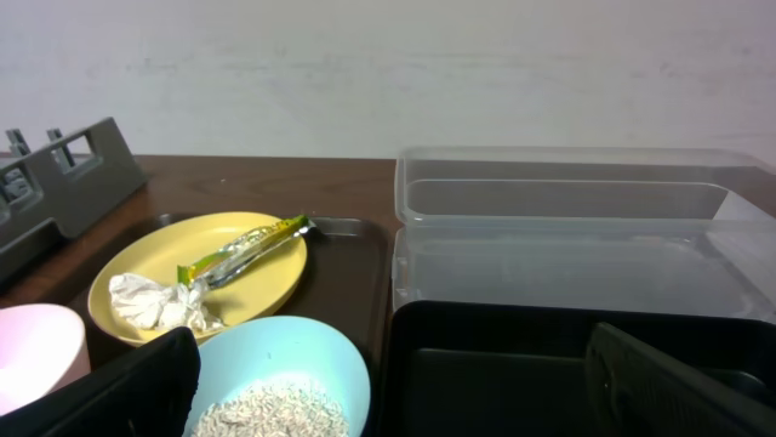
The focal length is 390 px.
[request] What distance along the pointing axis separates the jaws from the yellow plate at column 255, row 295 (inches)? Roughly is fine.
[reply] roughly 8in
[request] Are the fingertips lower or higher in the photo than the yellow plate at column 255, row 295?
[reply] lower
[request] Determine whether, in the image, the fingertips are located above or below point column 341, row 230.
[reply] below
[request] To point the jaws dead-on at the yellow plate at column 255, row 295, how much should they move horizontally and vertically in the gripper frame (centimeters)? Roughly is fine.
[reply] 12cm left and 14cm down
